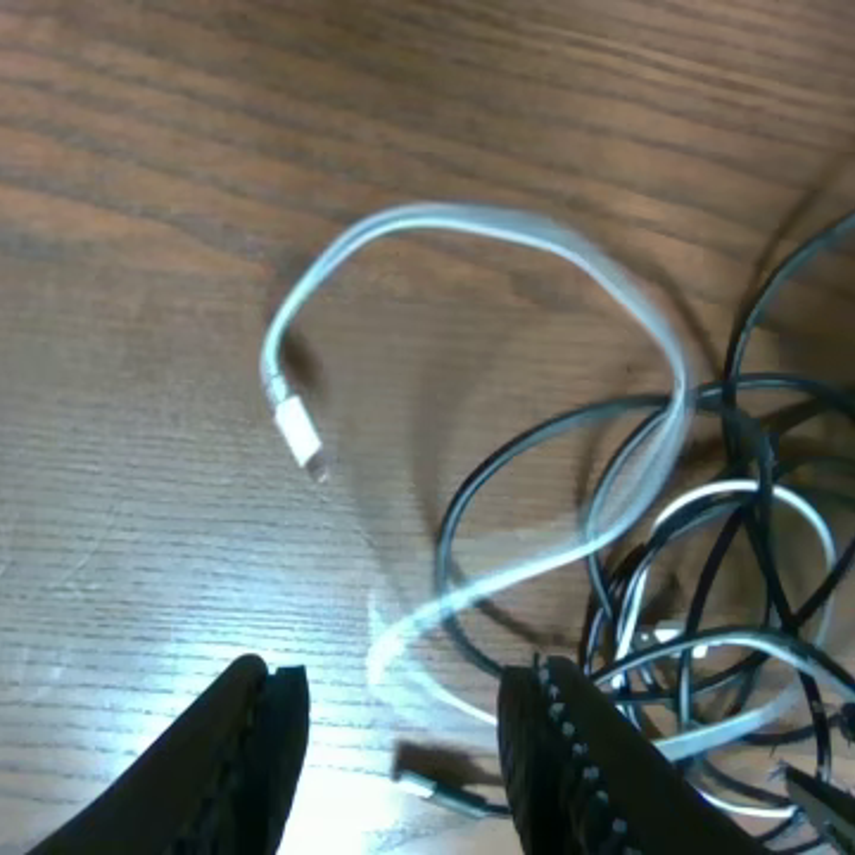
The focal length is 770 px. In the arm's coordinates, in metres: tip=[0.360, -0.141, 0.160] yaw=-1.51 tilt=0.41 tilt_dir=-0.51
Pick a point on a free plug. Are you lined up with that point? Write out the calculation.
Free plug: at (298, 433)
Where the gripper would land: (286, 473)
Offset right in the picture ~ 0.004 m
Offset up in the picture ~ 0.014 m
Picture right, in the arm's axes = (cos(yaw), sin(yaw)) = (cos(-1.51), sin(-1.51)) = (0.061, -0.998)
Picture up, in the arm's axes = (-sin(yaw), cos(yaw)) = (0.998, 0.061)
Move = offset right * picture right + offset up * picture up = 0.004 * (0.061, -0.998) + 0.014 * (0.998, 0.061) = (0.014, -0.003) m
New position = tip + move = (0.360, -0.141) + (0.014, -0.003) = (0.374, -0.144) m
Length of the move = sqrt(0.014**2 + (-0.003)**2) = 0.014 m
Lined up (within 0.02 m)? 0.014 < 0.02, so yes
